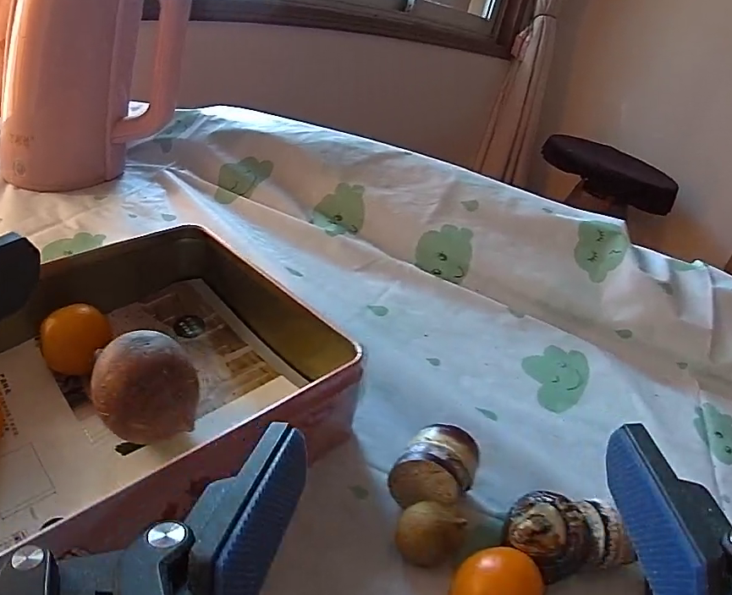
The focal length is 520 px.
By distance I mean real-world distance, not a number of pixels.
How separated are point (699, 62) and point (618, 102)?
456 millimetres

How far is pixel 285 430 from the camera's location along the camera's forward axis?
0.114 meters

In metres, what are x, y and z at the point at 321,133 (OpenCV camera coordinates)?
(-0.044, -0.150, 0.461)

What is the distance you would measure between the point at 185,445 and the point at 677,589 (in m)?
0.203

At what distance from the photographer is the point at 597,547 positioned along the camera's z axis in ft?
0.580

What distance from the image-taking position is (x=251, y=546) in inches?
3.33

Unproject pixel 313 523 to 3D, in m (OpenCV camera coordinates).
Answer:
(-0.024, 0.092, 0.199)

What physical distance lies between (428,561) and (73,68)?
0.440m

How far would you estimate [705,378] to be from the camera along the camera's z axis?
32.7 centimetres

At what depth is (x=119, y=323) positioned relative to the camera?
0.907ft

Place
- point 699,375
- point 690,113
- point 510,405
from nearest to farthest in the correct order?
point 510,405
point 699,375
point 690,113

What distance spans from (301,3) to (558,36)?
1.457 metres

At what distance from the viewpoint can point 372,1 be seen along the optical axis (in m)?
1.542

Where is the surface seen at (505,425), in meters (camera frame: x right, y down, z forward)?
(0.074, 0.069, 0.267)

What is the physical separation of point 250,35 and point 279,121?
3.118ft

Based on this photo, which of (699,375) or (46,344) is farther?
(699,375)

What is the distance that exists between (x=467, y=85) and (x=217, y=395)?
205.3cm

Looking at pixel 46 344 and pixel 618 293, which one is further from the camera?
pixel 618 293

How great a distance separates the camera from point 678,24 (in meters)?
1.814

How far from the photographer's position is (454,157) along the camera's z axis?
86.78 inches

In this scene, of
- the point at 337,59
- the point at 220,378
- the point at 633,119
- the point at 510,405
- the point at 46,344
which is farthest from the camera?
the point at 633,119

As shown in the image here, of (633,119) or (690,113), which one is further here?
(633,119)

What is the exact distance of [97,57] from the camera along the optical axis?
1.203 ft
